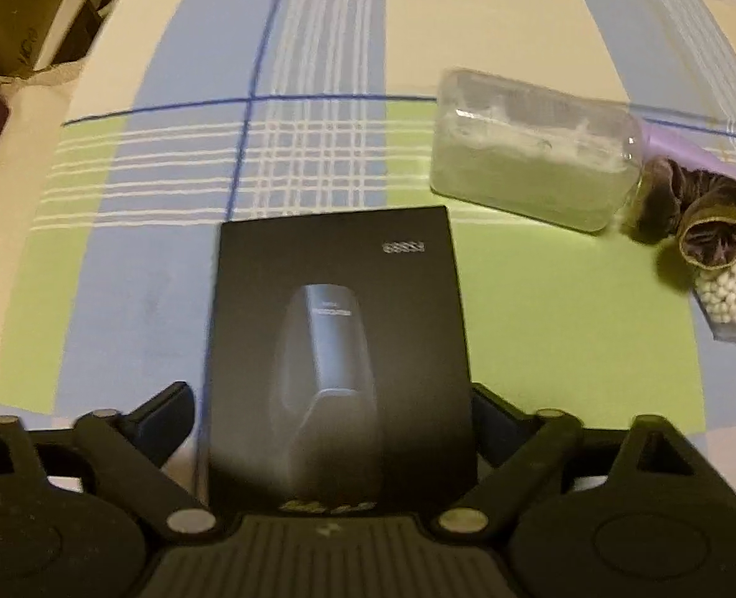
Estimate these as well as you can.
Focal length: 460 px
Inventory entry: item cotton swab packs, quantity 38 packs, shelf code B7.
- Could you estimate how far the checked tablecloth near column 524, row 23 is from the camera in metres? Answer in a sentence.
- It's 0.249 m away.
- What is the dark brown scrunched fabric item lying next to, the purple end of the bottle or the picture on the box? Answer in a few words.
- The bottle's purple end
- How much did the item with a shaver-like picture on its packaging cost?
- The photo doesn't show its price, so I can't tell.
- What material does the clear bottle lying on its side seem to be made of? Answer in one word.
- Plastic
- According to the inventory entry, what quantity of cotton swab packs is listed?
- The entry lists 38 packs of cotton swabs.
